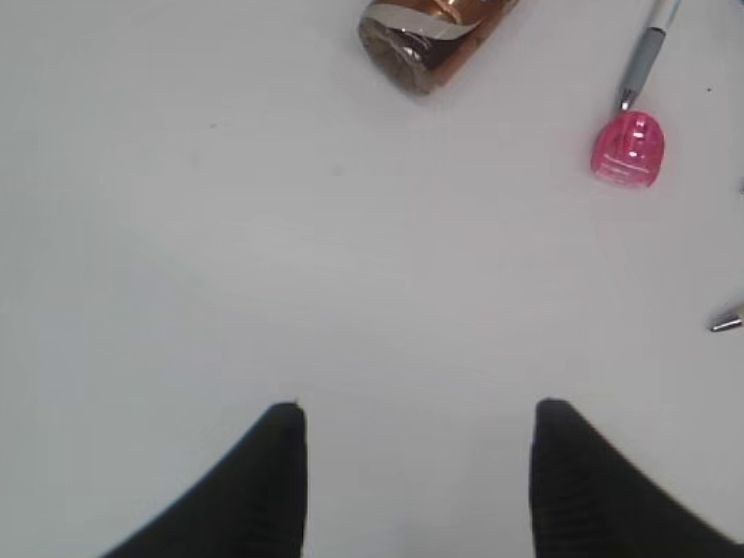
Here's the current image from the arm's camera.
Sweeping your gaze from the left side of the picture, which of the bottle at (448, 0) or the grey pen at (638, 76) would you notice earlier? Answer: The bottle
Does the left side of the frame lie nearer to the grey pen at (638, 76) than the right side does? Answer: No
